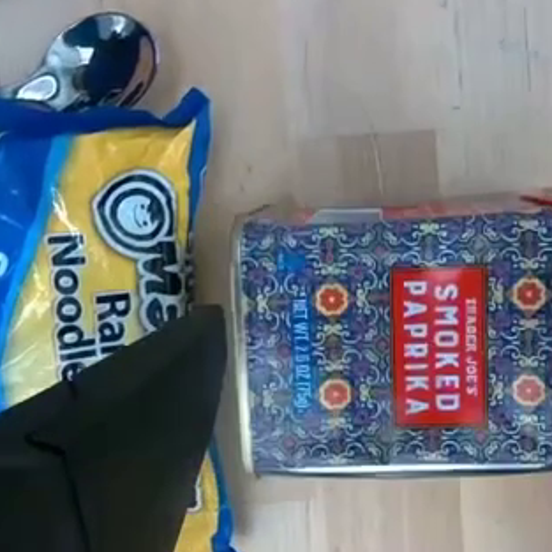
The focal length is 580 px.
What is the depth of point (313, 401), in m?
0.12
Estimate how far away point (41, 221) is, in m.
0.14
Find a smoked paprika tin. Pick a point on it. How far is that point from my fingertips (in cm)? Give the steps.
Where the fingertips would meet: pixel (414, 335), depth ~ 10.9 cm
Smoked paprika tin: pixel (404, 341), depth ~ 12.4 cm
Ahead = object depth - fingertip depth = 12.4 - 10.9 = 1.5 cm
Right of the fingertips ~ -0.1 cm
Down from the fingertips ~ 0.4 cm
Distance = sqrt(ahead**2 + right**2 + down**2) = sqrt(1.5**2 + (-0.1)**2 + 0.4**2) = 1.6 cm
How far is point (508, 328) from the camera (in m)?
0.12
